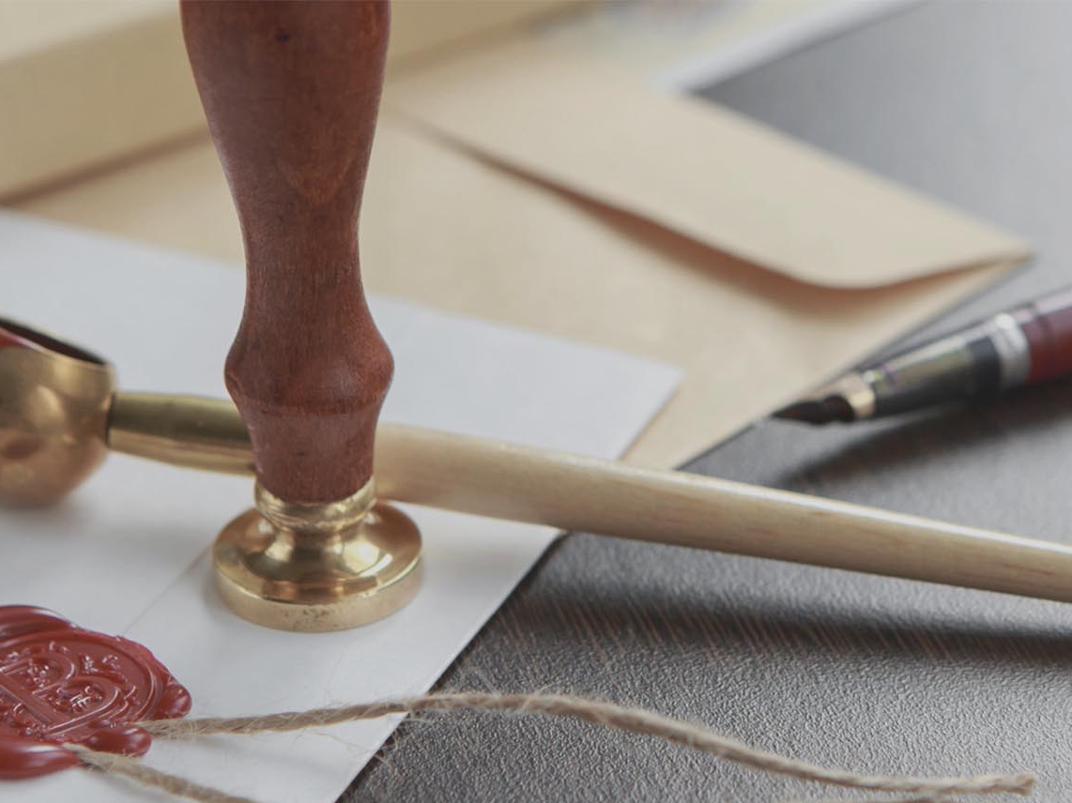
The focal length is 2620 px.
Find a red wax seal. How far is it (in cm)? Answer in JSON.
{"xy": [41, 692], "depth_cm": 29.5}
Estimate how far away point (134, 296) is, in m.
0.373
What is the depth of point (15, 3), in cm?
39.3
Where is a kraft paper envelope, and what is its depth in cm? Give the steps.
Location: (610, 231)
Edge pixels: (12, 203), (1000, 275)
Apparent size = √((1000 − 12)² + (275 − 203)²) = 991 px
Physical size ≈ 15.1 cm
Depth = focal length × physical size / apparent size = 2620 × 15.1 / 991 = 39.9 cm
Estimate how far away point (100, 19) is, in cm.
39.4
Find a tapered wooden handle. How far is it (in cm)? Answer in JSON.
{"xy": [898, 543], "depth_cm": 31.2}
